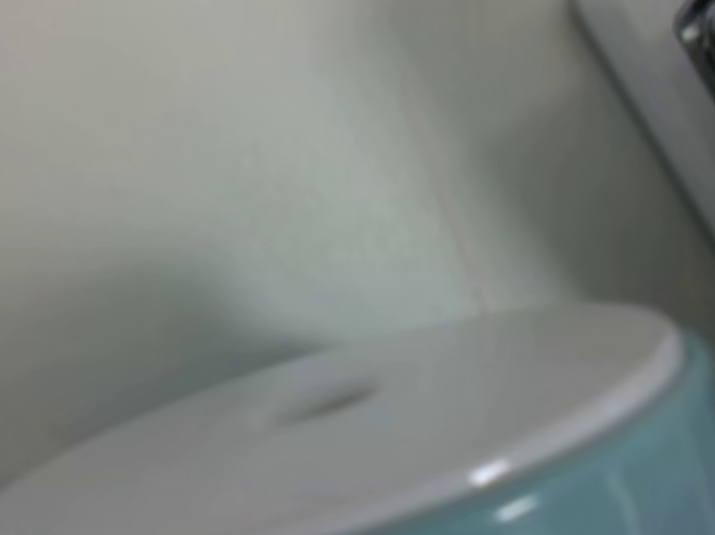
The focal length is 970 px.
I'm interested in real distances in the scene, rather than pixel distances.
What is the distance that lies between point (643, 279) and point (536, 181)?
0.074 feet

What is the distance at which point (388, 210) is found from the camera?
0.442 ft

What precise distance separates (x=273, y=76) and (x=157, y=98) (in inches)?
0.61

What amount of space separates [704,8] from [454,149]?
0.043m

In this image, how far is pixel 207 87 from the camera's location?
0.417ft

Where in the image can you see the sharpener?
[355, 503]

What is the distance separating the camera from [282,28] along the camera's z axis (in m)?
0.129

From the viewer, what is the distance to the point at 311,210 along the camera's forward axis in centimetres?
13.2

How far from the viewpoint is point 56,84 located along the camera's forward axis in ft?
0.401

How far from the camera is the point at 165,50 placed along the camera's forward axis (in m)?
0.126

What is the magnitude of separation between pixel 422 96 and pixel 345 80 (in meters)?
0.011

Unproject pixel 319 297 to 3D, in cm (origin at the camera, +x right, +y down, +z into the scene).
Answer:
(-0.5, 0.4, 13.2)

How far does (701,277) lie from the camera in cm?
14.9

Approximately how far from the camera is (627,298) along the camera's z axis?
0.478 feet

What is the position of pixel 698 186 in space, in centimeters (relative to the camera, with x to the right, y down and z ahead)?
(5.1, -1.2, 14.7)
